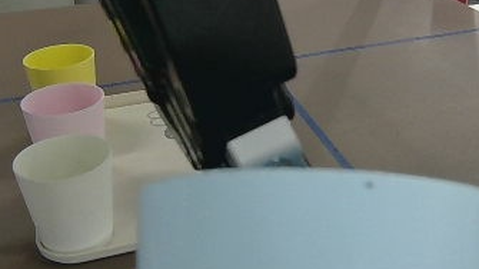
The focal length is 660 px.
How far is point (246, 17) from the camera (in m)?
0.196
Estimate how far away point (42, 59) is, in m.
0.741
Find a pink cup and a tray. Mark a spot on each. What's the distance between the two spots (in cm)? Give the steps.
Pink cup: pixel (65, 108), depth ≈ 66.1 cm
Tray: pixel (147, 155), depth ≈ 70.0 cm
Gap across the image ≈ 9.0 cm
Depth gap = 70.0 - 66.1 = 3.9 cm
Straight-line distance = √(gap across the image² + depth gap²) = √(9.0² + 3.9²) = 9.8 cm
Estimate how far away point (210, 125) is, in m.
0.204
